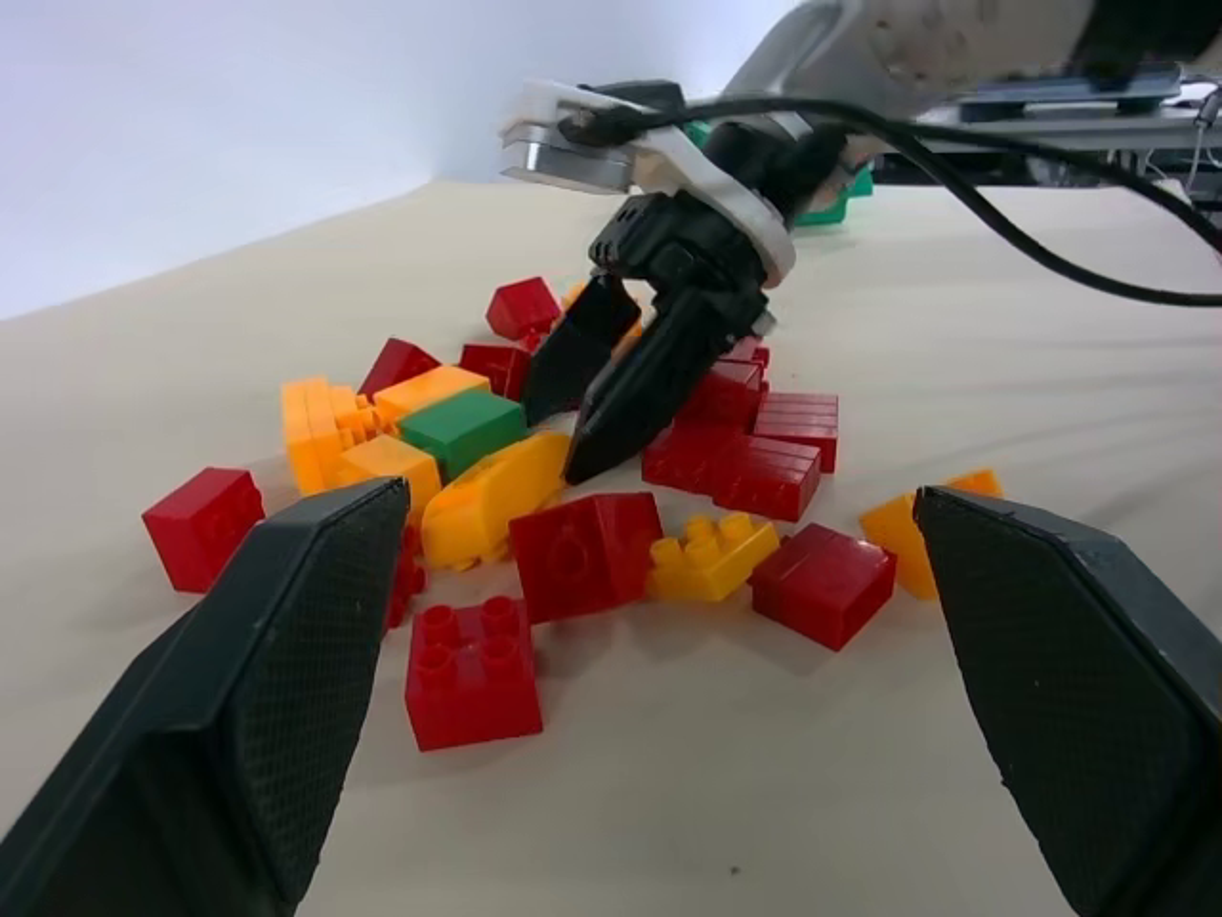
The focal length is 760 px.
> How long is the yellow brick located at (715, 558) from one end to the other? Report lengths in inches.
1.3 inches or so.
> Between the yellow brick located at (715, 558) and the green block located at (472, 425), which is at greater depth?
Farther: the green block
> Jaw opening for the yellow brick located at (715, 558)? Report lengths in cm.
Looks like 2.3 centimetres.
